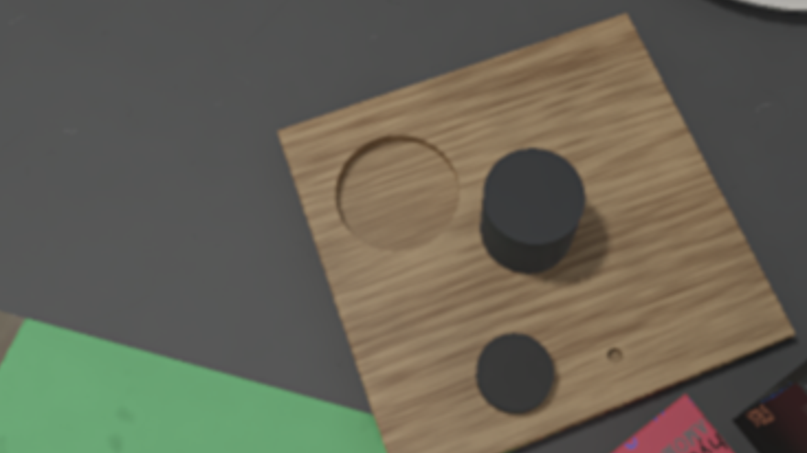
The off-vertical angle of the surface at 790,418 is 0°.
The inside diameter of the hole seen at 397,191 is 5.2 centimeters.
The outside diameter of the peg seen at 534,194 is 3.9 centimeters.
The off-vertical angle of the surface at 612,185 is 90°.
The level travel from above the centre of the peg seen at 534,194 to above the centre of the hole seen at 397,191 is 5.6 centimeters.
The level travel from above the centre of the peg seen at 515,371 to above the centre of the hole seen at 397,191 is 8.9 centimeters.
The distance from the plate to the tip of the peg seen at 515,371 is 0.7 centimeters.
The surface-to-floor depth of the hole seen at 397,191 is 0.7 centimeters.
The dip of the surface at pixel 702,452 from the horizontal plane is 0°.
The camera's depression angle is 71°.
